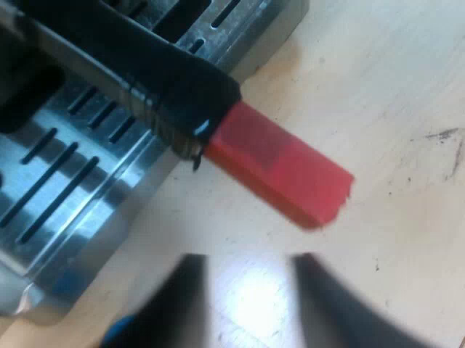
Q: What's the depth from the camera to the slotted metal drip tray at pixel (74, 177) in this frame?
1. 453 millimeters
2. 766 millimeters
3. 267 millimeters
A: 3
